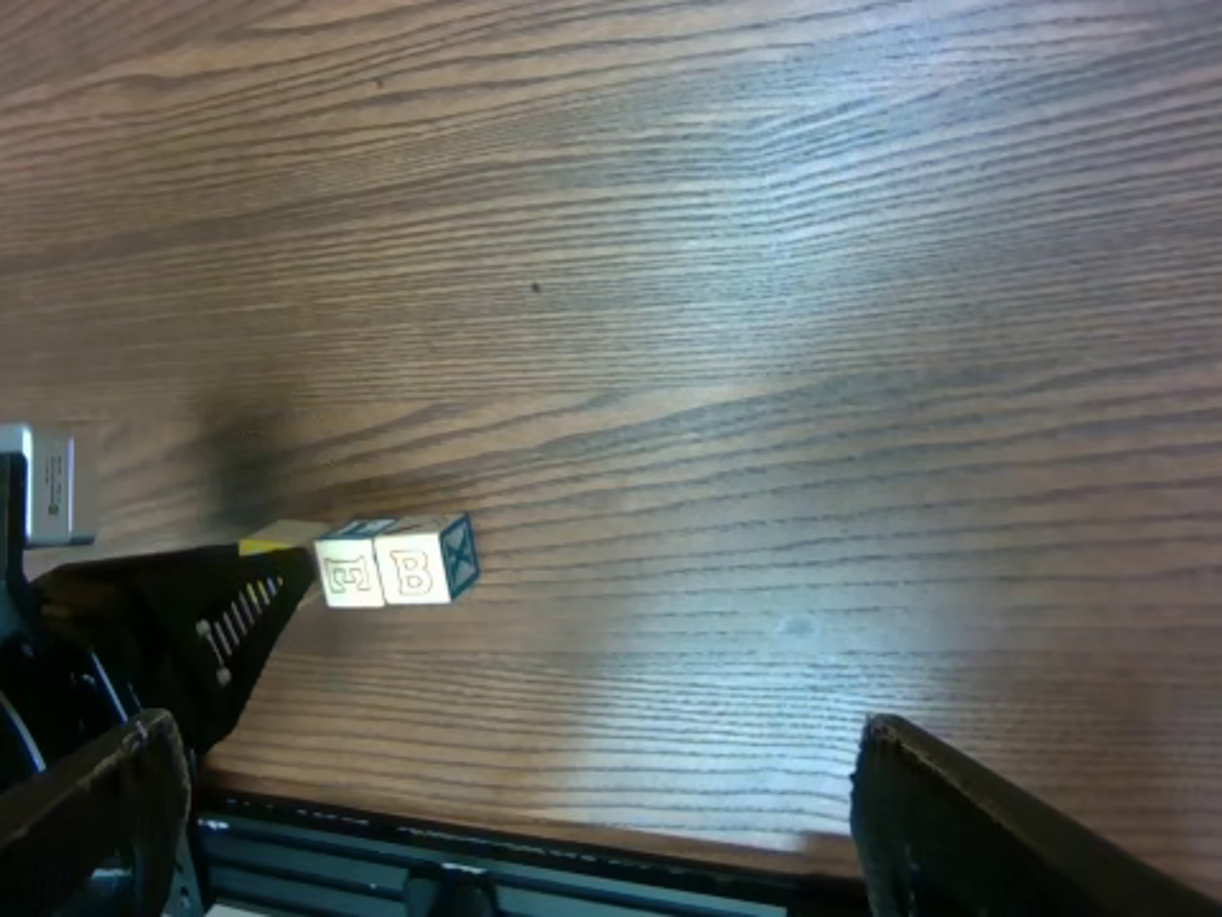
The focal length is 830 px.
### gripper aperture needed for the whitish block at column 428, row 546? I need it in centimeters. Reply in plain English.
The real width of the whitish block at column 428, row 546 is roughly 4.0 cm.

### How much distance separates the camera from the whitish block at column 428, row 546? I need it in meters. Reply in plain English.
The estimated depth of the whitish block at column 428, row 546 from the camera is 0.330 m.

